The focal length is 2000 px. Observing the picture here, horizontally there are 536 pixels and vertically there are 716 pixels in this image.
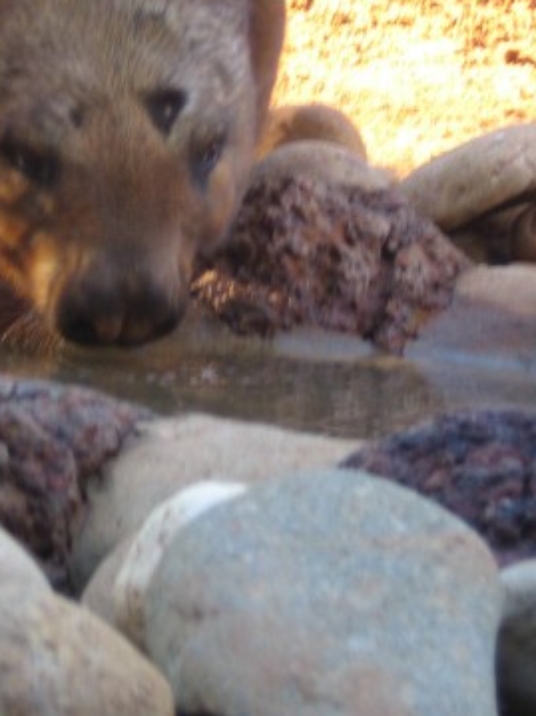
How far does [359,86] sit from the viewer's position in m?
8.22

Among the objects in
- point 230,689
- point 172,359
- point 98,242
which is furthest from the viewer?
point 172,359

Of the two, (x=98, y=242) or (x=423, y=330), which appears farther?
(x=423, y=330)

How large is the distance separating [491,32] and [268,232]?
3195 mm

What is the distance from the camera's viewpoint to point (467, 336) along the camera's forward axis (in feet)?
18.5

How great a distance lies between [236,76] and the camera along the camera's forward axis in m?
4.96

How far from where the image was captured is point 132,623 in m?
2.38

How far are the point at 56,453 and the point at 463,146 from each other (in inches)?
142

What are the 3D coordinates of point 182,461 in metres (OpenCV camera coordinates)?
(-0.13, 0.16, 3.16)

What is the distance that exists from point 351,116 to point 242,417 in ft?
11.5

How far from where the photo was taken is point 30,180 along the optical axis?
4579mm

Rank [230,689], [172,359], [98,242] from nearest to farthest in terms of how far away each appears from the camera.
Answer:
[230,689]
[98,242]
[172,359]

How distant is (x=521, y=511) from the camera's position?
9.34 feet

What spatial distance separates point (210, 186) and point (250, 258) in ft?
3.05

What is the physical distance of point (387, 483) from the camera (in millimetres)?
2407

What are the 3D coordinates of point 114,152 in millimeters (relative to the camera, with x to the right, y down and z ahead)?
(-341, -456, 4432)

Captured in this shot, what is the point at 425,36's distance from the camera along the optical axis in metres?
8.55

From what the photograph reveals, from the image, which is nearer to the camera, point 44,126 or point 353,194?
point 44,126

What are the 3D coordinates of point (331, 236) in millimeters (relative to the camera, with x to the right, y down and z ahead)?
(183, -349, 5756)

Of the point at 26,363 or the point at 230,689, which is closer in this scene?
the point at 230,689

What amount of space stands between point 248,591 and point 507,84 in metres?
6.26

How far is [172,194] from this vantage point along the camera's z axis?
4.48 metres

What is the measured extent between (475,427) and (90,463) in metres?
0.61
